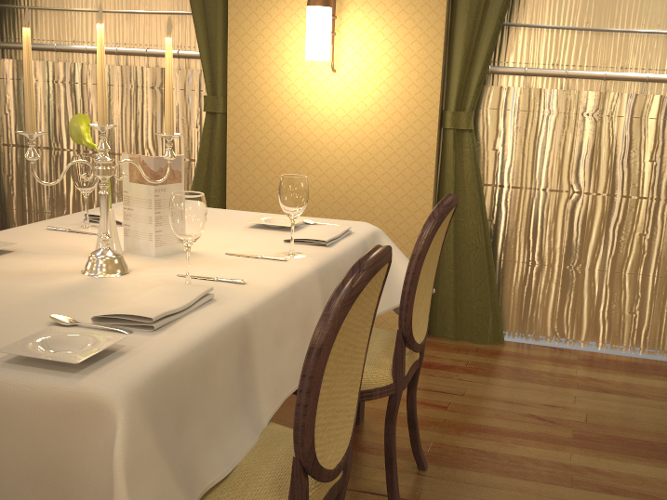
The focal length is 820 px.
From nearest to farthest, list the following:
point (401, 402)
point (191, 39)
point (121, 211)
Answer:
point (121, 211)
point (401, 402)
point (191, 39)

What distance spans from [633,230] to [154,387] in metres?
3.04

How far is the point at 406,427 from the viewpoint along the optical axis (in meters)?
3.06

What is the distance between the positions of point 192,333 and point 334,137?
2.55 metres

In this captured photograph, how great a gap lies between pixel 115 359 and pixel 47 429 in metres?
0.17

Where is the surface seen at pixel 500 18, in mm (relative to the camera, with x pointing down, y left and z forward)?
(-1055, -759, 3768)

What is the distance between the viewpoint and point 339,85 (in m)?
4.03

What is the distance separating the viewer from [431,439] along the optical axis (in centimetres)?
296

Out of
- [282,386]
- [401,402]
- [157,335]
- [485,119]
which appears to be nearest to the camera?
[157,335]

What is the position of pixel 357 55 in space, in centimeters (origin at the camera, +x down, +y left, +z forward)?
(-93, -12, 397)

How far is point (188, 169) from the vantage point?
4.56 meters

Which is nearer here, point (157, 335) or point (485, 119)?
point (157, 335)

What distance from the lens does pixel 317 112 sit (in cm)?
409

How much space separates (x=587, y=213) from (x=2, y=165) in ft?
10.8

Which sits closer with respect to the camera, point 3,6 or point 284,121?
point 284,121

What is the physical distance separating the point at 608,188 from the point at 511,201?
0.47 metres

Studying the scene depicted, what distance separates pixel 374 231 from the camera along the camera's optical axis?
2853 mm

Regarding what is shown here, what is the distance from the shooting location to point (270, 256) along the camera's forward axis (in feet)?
7.76

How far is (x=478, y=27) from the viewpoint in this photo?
381 cm

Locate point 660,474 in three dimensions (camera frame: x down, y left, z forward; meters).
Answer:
(0.77, -1.12, 2.74)

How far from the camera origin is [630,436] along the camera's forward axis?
3039 mm

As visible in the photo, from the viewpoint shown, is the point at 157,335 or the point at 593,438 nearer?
the point at 157,335

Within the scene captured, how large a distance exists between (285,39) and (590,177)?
63.7 inches
